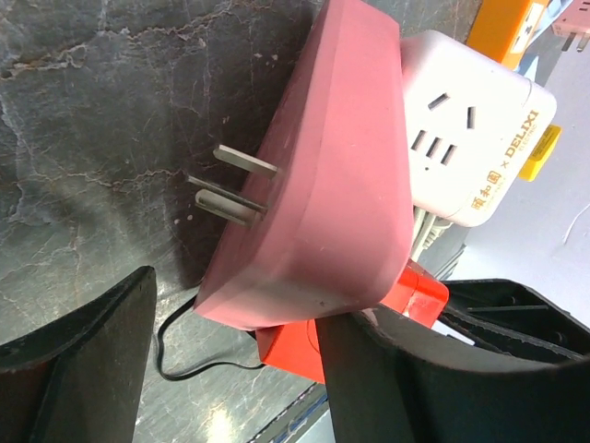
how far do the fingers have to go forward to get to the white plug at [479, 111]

About 3.6 cm, forward only.

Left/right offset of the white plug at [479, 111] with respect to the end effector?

From here, 8.6 cm right.

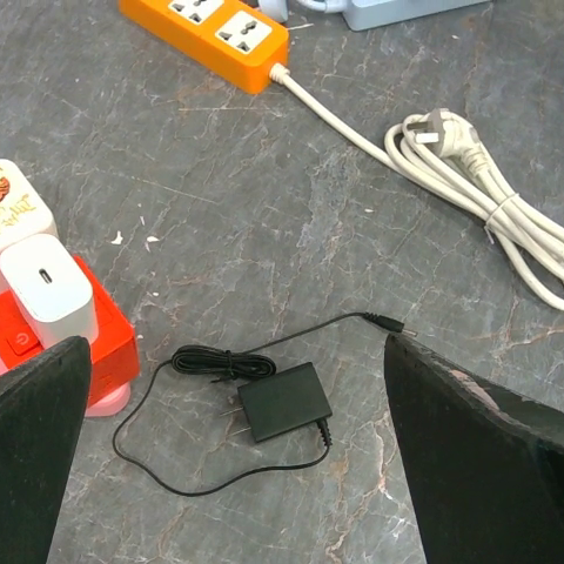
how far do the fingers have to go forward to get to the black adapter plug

About 5.7 cm, forward only.

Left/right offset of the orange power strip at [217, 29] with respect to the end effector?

From here, 1.5 cm left.

